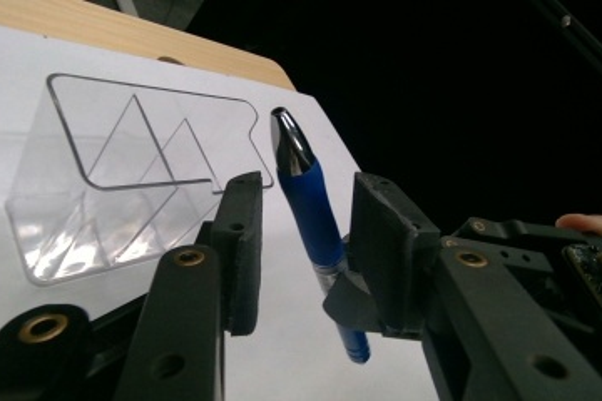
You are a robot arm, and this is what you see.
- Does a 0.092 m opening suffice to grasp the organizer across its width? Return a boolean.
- false
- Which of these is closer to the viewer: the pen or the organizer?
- the pen
